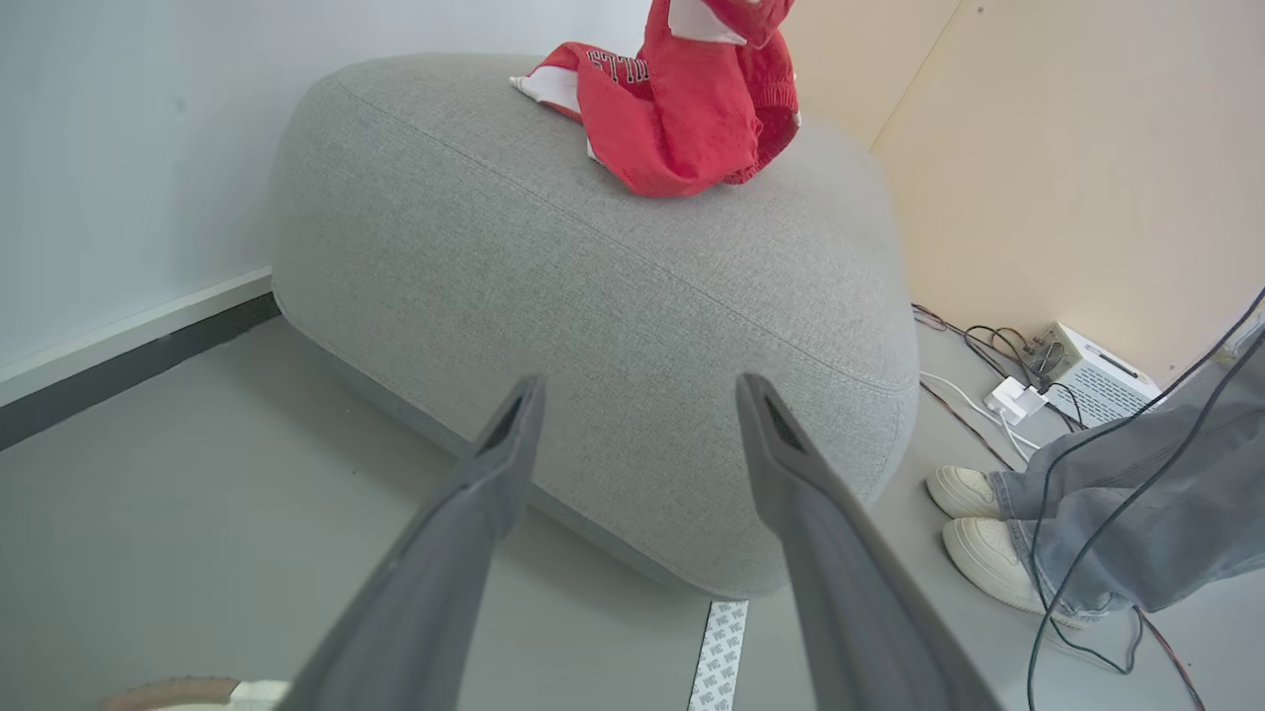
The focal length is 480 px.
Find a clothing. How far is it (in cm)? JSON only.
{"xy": [687, 107], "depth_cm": 33.6}
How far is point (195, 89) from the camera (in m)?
0.370
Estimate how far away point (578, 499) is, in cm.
39.7
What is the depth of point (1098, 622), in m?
0.684
